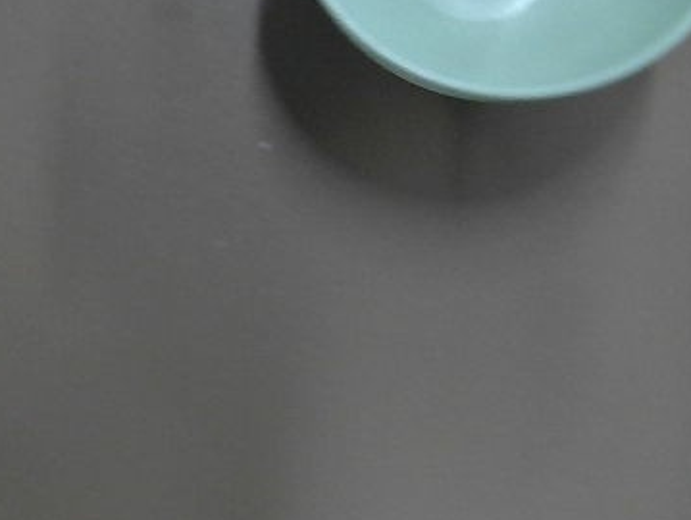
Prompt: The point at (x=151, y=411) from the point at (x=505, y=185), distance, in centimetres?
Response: 14.2cm or so.

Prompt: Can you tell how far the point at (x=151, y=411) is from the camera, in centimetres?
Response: Roughly 29.6cm.

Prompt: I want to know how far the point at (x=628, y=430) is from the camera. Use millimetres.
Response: Around 305mm.

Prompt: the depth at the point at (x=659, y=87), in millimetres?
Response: The point at (x=659, y=87) sits about 313mm away.

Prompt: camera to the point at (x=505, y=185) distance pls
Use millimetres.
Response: That's 308mm.

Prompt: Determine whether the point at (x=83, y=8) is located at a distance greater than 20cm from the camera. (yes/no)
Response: yes

